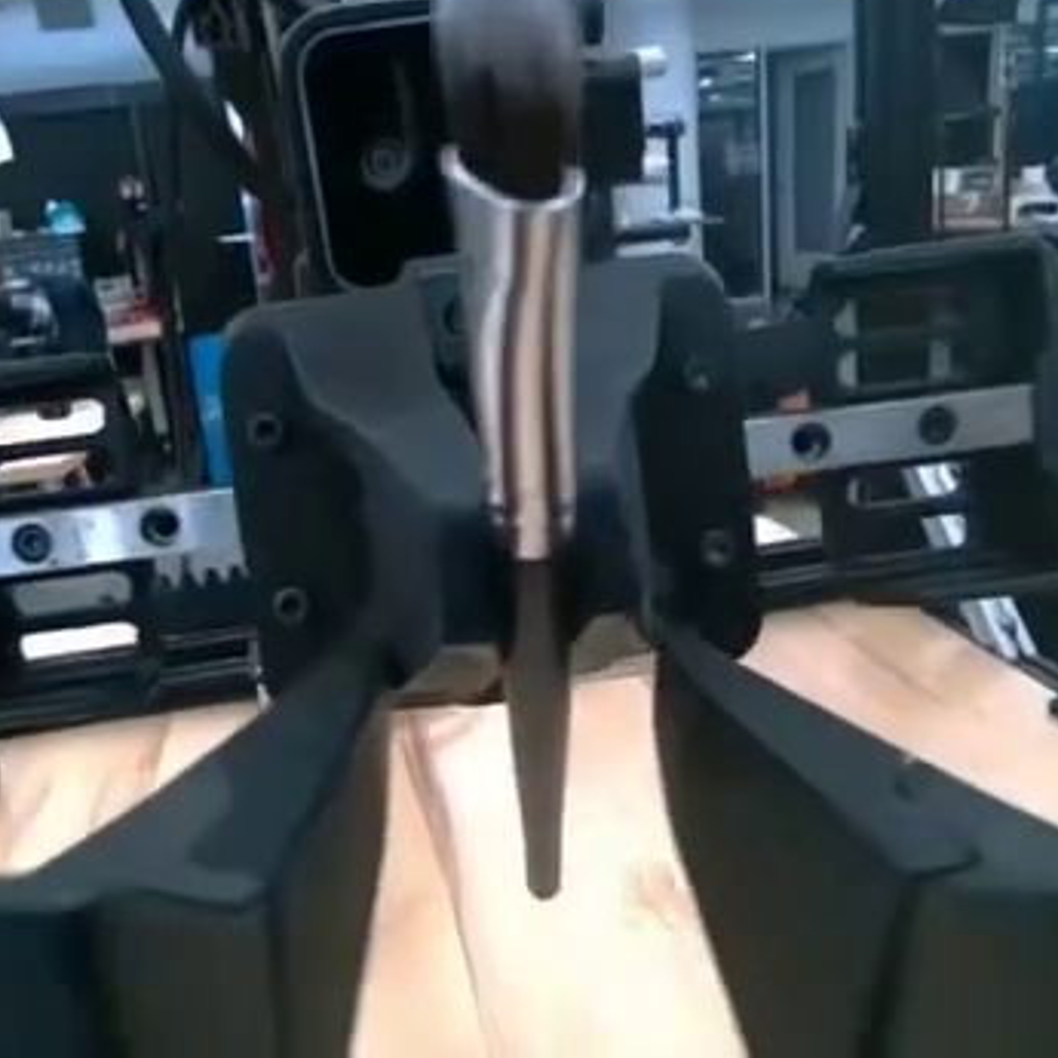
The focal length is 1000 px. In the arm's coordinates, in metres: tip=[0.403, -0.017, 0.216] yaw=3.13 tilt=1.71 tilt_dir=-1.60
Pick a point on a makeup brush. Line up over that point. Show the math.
Makeup brush: at (519, 415)
Spot straight below the gripper: below the image
Error right in the image ≈ 0.000 m
Error up in the image ≈ -0.016 m, after correcting for the viewing angle (in raw pixels, the point is above the landing spot)
Image right, in the arm's axes = (cos(yaw), sin(yaw)) = (cos(3.13), sin(3.13)) = (-1.000, 0.012)
Image up, in the arm's axes = (-sin(yaw), cos(yaw)) = (-0.012, -1.000)
Move = error right × image right + error up × image up = 0.000 × (-1.000, 0.012) + (-0.016) × (-0.012, -1.000) = (0.000, 0.016) m
Target = tip + move = (0.403, -0.017) + (0.000, 0.016) = (0.403, -0.001) m
Length of the move = √(0.000² + 0.016²) = 0.016 m
Lined up already (within 0.02 m)? 0.016 < 0.02, so yes
